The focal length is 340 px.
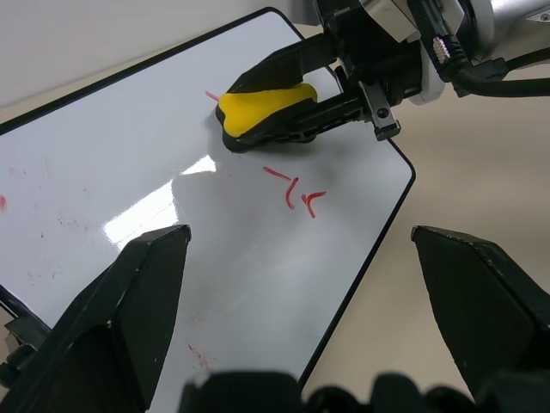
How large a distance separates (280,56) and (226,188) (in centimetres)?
8.5

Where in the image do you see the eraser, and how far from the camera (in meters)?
(262, 105), 0.205 meters

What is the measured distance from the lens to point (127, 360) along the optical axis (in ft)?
0.20

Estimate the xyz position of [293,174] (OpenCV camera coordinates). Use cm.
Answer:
(1.2, -2.3, 23.0)

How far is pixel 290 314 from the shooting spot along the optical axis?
0.19 metres

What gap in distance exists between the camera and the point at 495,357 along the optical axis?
0.221ft

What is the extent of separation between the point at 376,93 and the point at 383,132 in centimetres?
2.2

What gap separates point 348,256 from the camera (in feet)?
0.74

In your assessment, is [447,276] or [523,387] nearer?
[523,387]

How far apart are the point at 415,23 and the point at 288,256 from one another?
0.449 feet

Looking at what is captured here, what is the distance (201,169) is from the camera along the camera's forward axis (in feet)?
0.68

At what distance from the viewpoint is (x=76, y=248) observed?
153 mm

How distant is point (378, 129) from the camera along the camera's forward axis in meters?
0.19

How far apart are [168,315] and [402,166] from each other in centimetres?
25.3

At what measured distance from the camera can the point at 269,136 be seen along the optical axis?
0.20 meters

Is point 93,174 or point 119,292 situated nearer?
point 119,292

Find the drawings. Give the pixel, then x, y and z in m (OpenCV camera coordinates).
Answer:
(290,200), at (0.010, -0.005, 0.223)

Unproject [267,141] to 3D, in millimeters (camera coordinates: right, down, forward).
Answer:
(-5, -41, 207)

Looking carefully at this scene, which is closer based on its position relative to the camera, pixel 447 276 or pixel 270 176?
pixel 447 276
